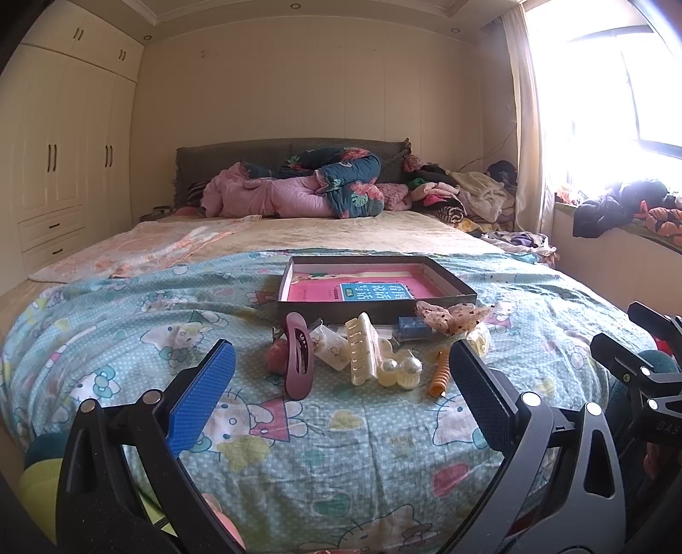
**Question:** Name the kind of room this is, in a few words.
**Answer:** a bedroom

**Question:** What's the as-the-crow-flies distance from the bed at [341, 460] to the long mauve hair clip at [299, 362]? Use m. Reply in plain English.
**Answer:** Looks like 0.11 metres.

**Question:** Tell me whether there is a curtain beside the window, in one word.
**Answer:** yes

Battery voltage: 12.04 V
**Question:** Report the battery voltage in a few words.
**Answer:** 12.04 V

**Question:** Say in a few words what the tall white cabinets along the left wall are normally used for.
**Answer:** storing clothes

